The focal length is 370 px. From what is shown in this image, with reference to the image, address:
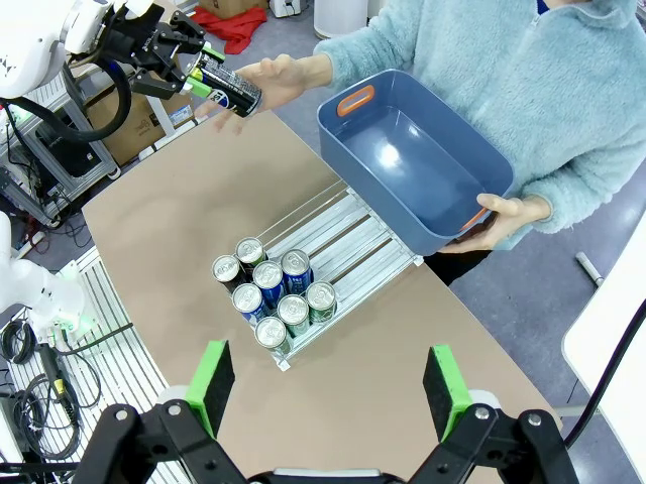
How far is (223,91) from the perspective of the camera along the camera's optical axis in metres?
0.450

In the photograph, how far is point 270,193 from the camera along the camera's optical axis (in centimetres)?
85.3

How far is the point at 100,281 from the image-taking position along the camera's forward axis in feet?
2.992

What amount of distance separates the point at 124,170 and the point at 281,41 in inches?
56.91

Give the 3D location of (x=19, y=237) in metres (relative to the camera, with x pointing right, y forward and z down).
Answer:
(-1.928, 1.741, -0.080)

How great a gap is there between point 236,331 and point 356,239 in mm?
325

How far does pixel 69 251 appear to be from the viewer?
1739 mm

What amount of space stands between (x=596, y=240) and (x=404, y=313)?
1865 mm

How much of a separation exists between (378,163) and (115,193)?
2.303ft

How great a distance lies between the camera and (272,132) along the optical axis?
0.929m

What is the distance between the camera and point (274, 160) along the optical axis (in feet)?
2.924

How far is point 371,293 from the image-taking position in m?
0.748

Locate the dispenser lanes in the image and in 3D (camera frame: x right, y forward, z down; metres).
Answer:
(348, 227), at (0.061, 0.809, -0.051)

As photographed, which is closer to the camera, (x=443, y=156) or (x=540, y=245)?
(x=443, y=156)

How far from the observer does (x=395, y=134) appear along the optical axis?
624mm

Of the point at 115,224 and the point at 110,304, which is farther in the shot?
the point at 110,304

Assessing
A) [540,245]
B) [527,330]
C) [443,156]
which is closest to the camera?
[443,156]

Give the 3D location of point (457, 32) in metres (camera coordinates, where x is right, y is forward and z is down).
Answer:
(0.221, 0.486, -0.353)
